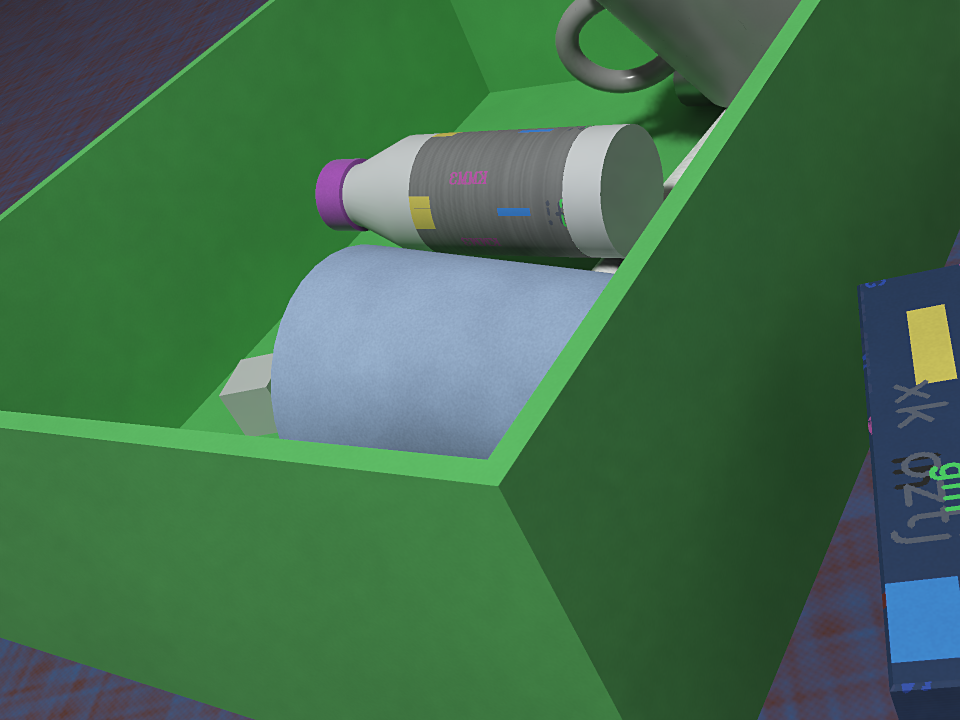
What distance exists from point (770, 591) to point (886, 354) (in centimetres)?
6.9

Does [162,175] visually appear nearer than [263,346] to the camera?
Yes

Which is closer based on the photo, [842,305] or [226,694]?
[842,305]

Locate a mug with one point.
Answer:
(682,39)

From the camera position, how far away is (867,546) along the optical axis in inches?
12.37

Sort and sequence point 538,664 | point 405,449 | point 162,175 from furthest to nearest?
point 162,175, point 405,449, point 538,664

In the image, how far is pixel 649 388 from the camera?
0.240m

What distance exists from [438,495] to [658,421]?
5.6 centimetres

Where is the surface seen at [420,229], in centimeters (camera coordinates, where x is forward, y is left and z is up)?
(44.7, 2.3, 5.0)

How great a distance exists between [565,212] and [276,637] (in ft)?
0.592

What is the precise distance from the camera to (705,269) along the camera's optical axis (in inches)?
10.16

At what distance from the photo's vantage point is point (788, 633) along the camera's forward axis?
29.9cm

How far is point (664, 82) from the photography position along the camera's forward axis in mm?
591

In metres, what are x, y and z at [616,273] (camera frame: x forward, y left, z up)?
(0.239, -0.028, 0.018)

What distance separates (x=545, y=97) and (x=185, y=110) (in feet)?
0.693

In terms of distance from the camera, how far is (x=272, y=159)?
54.6 cm

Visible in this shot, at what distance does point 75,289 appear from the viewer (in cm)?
46.6

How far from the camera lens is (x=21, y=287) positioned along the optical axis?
1.470 feet
